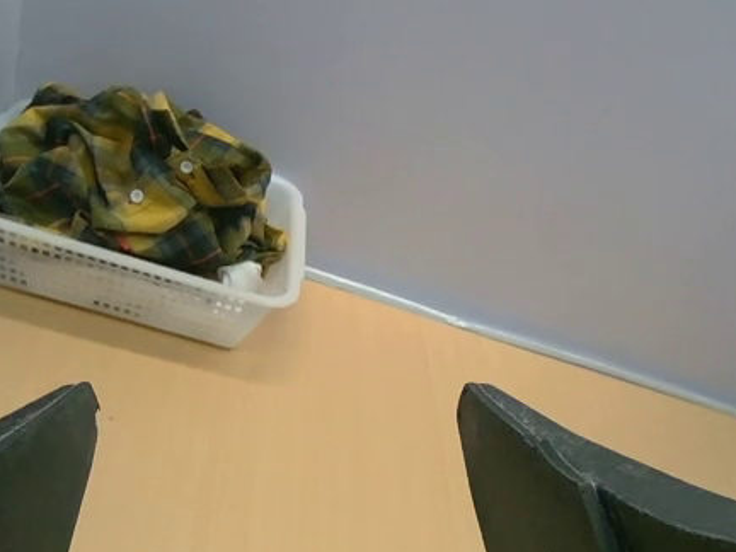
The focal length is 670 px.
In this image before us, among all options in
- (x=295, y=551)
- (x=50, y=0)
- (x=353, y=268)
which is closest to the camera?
(x=295, y=551)

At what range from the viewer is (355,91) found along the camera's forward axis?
0.777 m

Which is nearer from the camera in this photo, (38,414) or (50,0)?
(38,414)

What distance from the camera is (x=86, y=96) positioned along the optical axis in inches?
30.04

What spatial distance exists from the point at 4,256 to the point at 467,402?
1.919 ft

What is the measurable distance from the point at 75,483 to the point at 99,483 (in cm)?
43.5

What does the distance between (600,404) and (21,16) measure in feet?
2.805

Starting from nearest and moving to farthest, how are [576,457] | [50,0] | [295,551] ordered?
[576,457] < [295,551] < [50,0]

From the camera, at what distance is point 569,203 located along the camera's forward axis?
2.863 ft

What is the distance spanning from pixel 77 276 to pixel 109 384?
0.358 ft

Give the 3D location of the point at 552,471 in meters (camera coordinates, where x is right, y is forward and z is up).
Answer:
(0.027, 0.098, -0.028)

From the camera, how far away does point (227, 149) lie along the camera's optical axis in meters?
0.676

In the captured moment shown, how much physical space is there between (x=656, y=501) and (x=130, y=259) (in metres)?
0.575

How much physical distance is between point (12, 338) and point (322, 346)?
0.335 m

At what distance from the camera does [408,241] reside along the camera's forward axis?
2.934ft

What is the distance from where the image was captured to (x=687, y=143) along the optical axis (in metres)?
0.833

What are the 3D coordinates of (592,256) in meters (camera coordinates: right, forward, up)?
(0.295, 0.920, 0.024)

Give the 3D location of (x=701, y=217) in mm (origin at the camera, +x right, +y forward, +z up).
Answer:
(420, 892, 73)

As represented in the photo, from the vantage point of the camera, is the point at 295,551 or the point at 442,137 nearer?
the point at 295,551

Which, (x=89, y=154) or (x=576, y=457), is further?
(x=89, y=154)

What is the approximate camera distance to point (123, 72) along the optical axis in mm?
750

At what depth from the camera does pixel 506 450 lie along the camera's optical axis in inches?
4.69

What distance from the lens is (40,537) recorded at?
0.110 m
